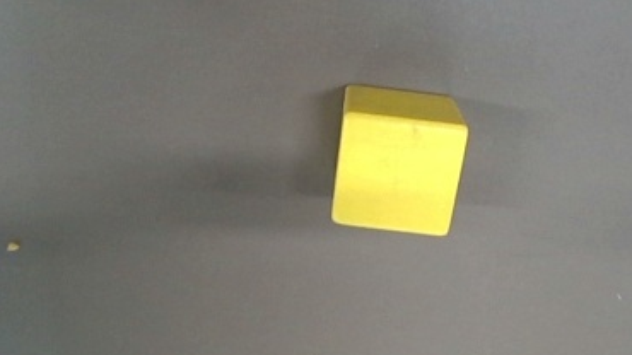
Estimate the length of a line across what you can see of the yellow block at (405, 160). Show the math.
Real size ≈ 4.8 cm
Opposite edges: (338, 153), (460, 167)
Apparent size = √((460 - 338)² + (167 - 153)²) = 123 px
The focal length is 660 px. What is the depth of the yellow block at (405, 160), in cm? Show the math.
Depth = focal length · real size / apparent size = 660 · 4.8 / 123 = 25.8 cm
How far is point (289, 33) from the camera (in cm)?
29.1
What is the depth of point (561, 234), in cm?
32.6
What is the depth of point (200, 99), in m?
0.303
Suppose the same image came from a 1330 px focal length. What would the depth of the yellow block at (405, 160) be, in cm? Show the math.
Depth = focal length · real size / apparent size = 1330 · 4.8 / 123 = 51.9 cm
